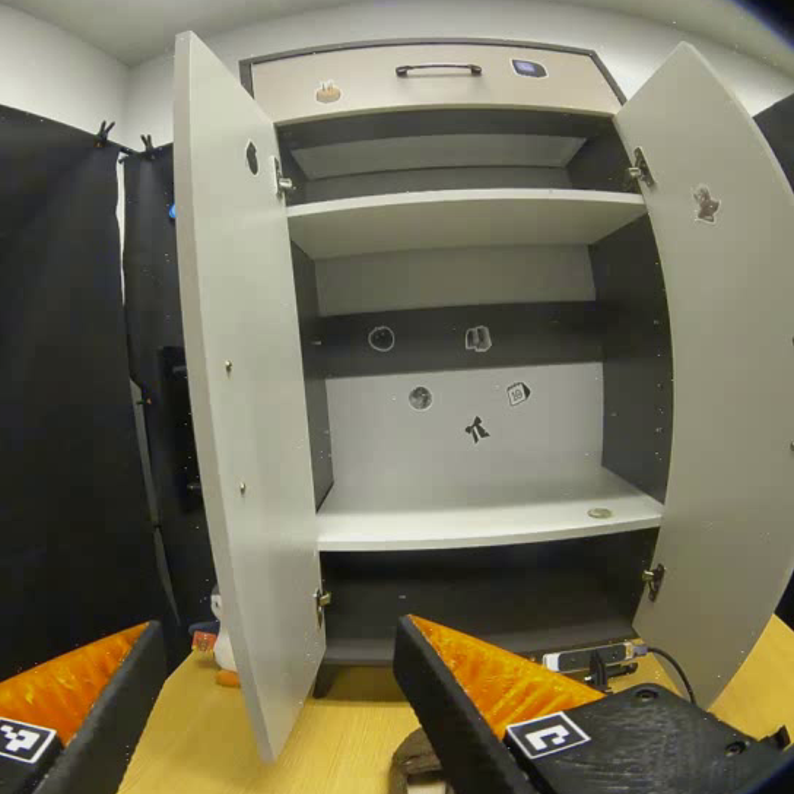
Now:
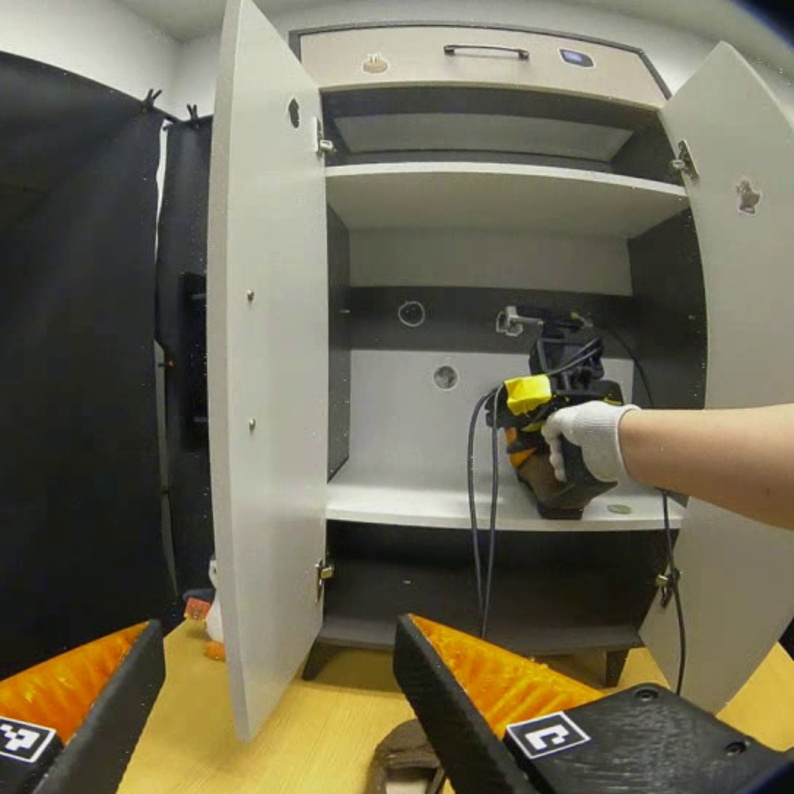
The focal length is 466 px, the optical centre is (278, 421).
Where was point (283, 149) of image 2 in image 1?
[245, 194]
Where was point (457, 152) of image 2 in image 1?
[413, 173]
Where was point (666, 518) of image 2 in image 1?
[646, 518]
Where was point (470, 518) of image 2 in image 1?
[456, 537]
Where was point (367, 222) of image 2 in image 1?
[330, 252]
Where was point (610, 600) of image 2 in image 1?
[601, 601]
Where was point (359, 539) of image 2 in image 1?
[352, 563]
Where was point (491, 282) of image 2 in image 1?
[456, 300]
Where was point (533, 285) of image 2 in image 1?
[498, 299]
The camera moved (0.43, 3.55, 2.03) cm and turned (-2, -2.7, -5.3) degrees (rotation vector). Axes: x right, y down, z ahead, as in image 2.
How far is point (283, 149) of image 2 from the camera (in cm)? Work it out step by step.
Match in image 1: (245, 194)
Lens distortion: too large to triangulate
Depth by eye ≈ 35.3 cm
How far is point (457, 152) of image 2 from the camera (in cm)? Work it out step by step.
Match in image 1: (413, 173)
Lens distortion: too large to triangulate
Depth by eye ≈ 65.0 cm
